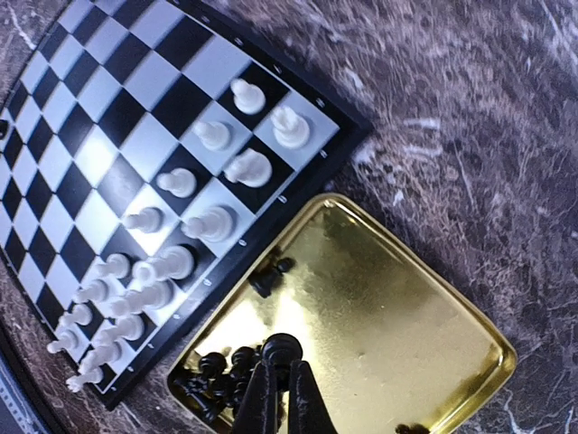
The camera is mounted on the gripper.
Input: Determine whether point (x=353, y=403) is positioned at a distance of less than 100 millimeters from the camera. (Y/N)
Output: N
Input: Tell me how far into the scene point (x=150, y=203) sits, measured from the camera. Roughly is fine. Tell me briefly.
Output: Close to 174 millimeters.
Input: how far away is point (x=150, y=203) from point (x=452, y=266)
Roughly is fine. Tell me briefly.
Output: Straight line: 184 millimeters.
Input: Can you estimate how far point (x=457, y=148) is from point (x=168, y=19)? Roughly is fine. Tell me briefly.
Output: Around 202 millimeters.
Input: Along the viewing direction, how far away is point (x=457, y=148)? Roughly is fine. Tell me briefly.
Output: About 160 millimeters from the camera.
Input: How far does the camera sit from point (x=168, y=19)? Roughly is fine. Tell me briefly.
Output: Approximately 170 millimeters.
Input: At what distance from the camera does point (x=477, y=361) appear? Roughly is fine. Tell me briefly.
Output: Looks like 159 millimeters.
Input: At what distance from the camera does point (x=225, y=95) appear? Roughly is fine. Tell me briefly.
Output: About 165 millimeters from the camera.
